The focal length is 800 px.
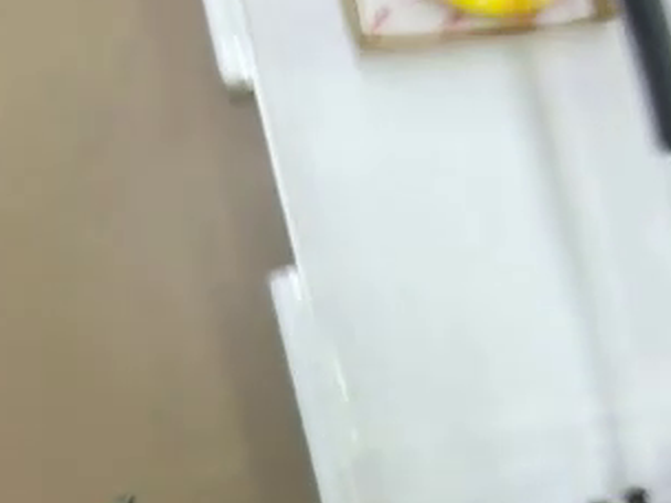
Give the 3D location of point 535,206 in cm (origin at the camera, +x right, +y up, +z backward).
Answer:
(10.7, 2.5, -42.1)

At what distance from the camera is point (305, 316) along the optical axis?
0.398 metres

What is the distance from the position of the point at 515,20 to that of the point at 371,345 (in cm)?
18.9

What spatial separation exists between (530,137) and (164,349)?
228 millimetres

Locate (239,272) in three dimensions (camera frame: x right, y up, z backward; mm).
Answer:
(-51, -11, -422)

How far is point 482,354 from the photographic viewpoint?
1.367ft

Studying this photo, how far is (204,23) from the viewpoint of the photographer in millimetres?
426

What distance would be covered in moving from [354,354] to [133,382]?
12.0 cm

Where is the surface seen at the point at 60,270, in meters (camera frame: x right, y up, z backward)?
(-0.149, -0.009, -0.418)

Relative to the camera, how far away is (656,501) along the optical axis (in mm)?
413

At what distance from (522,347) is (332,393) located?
0.343ft

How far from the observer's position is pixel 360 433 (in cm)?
41.0

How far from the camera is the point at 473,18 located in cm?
41.4

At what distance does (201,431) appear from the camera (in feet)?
1.368

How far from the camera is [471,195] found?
42.0 cm

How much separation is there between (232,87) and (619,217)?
0.729ft

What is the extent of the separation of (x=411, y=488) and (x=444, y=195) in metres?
0.157

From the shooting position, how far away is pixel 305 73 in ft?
1.374
